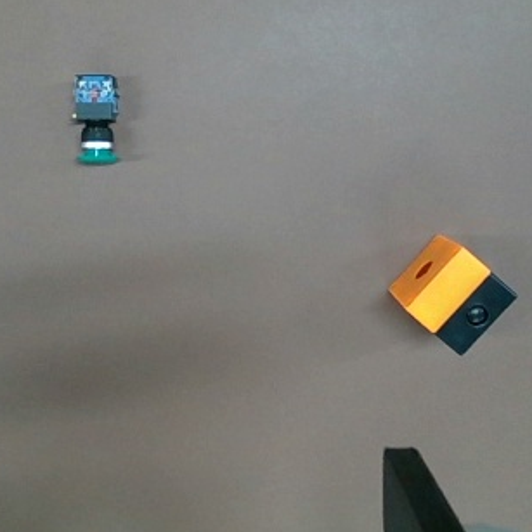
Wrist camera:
The orange-and-black block is at a depth of 55.9cm.
For the orange-and-black block, the width is 8.6cm.
